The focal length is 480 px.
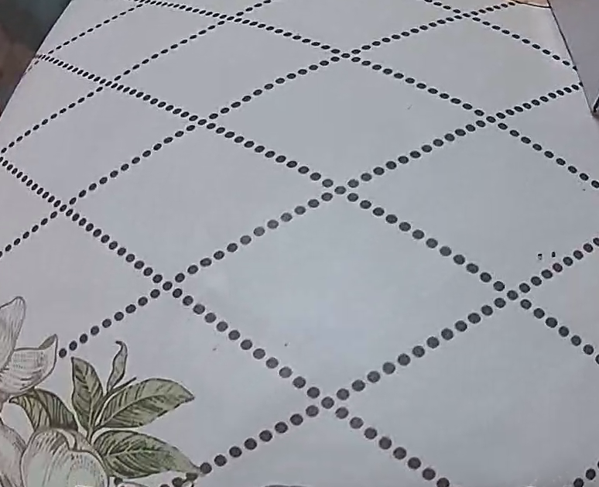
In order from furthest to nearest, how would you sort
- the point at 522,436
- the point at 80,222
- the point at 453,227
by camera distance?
1. the point at 80,222
2. the point at 453,227
3. the point at 522,436

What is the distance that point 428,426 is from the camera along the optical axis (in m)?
0.118

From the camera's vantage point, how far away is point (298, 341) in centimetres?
13.4

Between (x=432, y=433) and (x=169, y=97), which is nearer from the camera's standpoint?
(x=432, y=433)

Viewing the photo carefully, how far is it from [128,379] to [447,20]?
19.4 centimetres

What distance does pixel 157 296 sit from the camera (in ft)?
0.483

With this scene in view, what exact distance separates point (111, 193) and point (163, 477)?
0.342 feet

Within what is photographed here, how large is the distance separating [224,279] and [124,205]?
5.2 cm

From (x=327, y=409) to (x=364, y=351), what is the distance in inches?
0.76

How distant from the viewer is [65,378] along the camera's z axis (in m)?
0.139

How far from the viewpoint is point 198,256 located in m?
0.151

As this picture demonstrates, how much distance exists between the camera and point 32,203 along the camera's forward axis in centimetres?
17.6

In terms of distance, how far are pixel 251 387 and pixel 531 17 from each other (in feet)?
0.672

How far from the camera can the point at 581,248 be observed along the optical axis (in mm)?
135

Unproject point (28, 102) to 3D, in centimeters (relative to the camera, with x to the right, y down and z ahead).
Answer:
(-13.6, -8.0, 21.0)

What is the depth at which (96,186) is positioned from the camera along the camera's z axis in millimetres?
173

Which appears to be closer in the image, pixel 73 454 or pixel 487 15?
pixel 73 454

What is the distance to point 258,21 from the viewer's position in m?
0.204

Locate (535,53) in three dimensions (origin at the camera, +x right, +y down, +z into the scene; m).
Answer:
(0.099, -0.088, 0.177)

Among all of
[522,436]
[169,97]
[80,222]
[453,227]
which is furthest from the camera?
[169,97]

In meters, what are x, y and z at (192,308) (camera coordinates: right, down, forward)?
(-0.033, 0.019, 0.143)

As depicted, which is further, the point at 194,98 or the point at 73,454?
the point at 194,98

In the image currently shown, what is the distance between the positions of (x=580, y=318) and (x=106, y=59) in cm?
23.0
